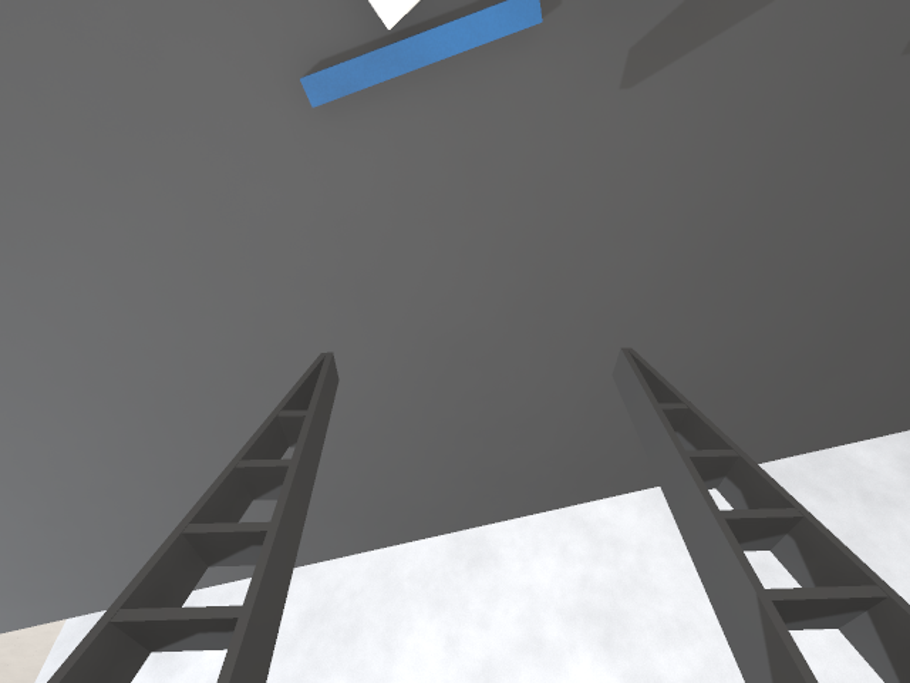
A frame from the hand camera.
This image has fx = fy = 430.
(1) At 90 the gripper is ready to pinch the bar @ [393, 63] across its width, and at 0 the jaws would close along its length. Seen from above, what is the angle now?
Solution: 17 degrees
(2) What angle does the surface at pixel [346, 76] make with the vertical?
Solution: 90 degrees
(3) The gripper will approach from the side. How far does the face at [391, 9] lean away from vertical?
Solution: 90 degrees
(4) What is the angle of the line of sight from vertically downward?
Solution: 37 degrees
